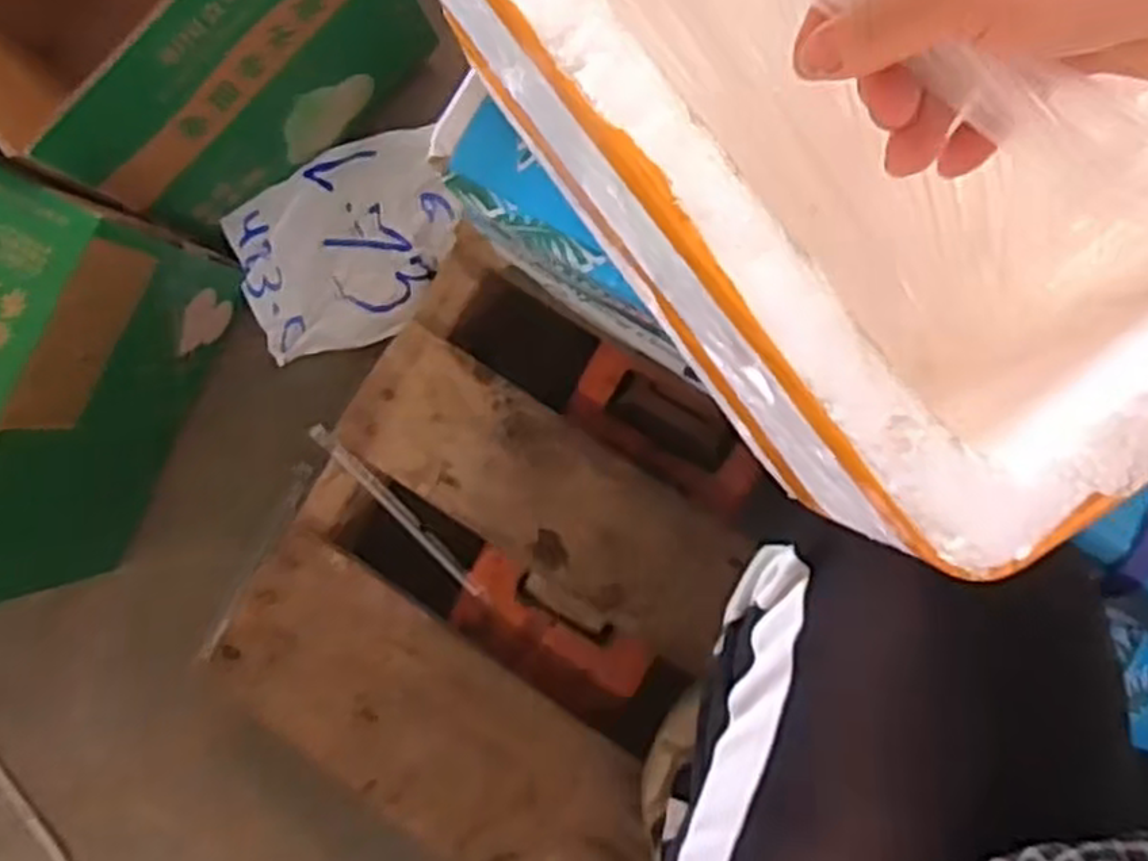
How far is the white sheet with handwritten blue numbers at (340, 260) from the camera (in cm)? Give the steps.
Opposite edges: (240, 282), (456, 212)
Actual span ≈ 19.8 cm
Apparent span = √((456 − 240)² + (282 − 212)²) = 227 px
Focal length ≈ 980 px
Distance = focal length × actual span / apparent span = 980 × 19.8 / 227 = 85.5 cm
